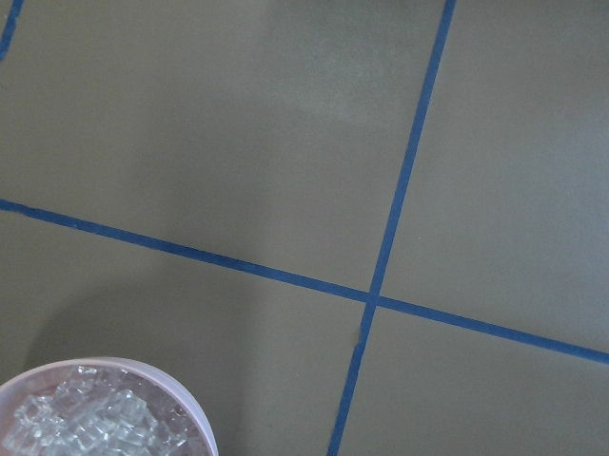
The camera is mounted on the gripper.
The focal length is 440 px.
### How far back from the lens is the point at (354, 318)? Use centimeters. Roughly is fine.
That's 42 cm.

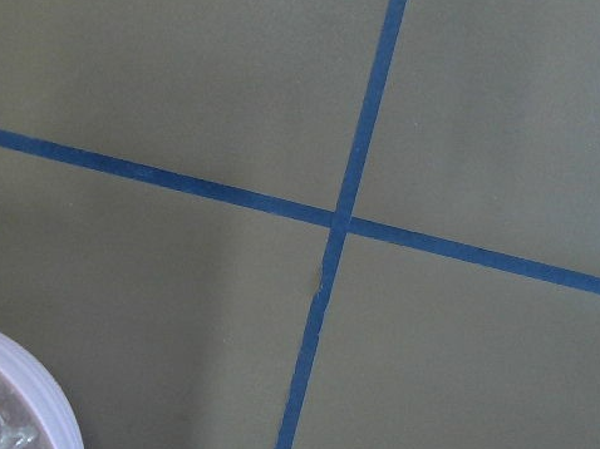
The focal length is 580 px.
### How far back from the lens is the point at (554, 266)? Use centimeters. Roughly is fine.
That's 35 cm.

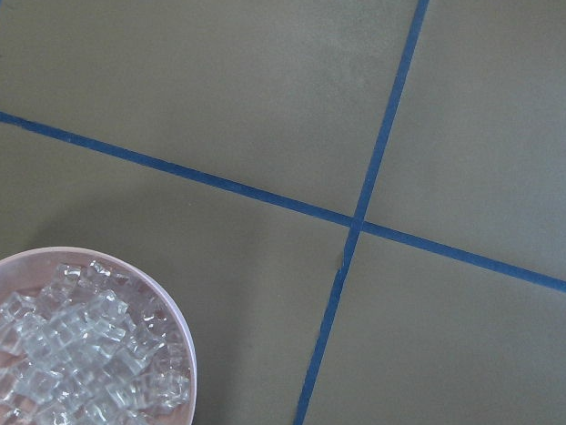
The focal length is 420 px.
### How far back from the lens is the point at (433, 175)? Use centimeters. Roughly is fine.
That's 41 cm.

